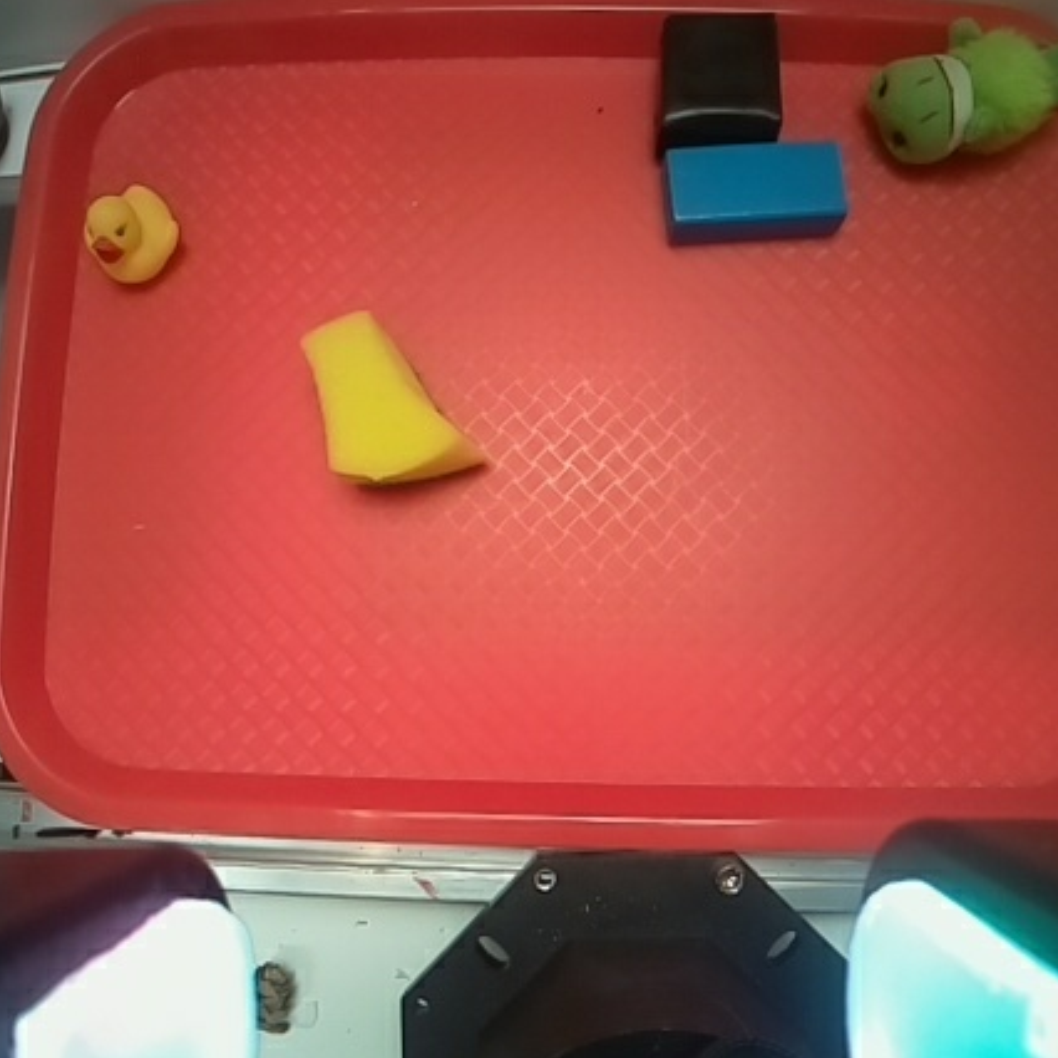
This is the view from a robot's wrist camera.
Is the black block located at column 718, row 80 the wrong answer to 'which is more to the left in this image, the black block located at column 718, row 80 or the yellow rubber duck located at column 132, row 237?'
yes
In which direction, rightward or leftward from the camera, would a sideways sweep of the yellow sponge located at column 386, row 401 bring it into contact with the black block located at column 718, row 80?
rightward
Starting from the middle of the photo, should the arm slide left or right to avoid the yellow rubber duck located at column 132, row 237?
right
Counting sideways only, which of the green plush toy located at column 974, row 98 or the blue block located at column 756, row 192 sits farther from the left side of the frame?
the green plush toy
